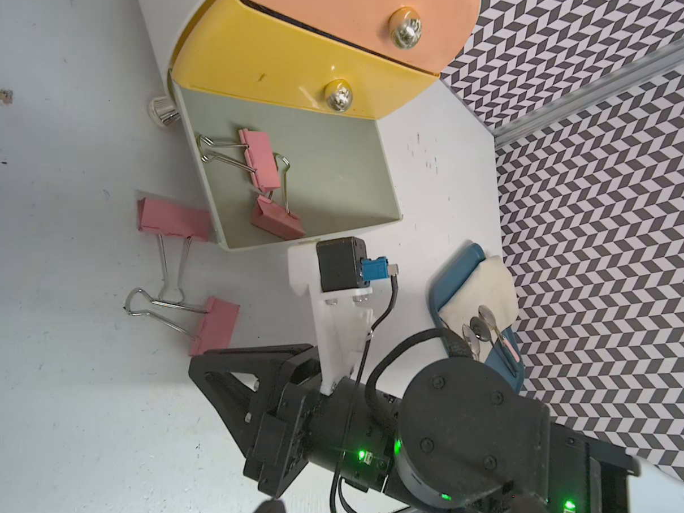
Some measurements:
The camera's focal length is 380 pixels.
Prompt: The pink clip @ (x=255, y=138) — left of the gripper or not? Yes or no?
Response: yes

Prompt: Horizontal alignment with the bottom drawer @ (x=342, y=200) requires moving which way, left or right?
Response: left

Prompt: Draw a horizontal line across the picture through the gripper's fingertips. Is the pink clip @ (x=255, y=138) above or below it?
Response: above

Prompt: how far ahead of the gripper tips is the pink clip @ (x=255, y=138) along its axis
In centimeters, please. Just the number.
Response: 33.2

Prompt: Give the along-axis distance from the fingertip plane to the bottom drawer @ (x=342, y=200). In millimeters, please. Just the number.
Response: 359

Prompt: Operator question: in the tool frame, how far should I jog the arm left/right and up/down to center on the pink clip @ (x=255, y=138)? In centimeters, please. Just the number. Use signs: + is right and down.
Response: -11.9, -4.5

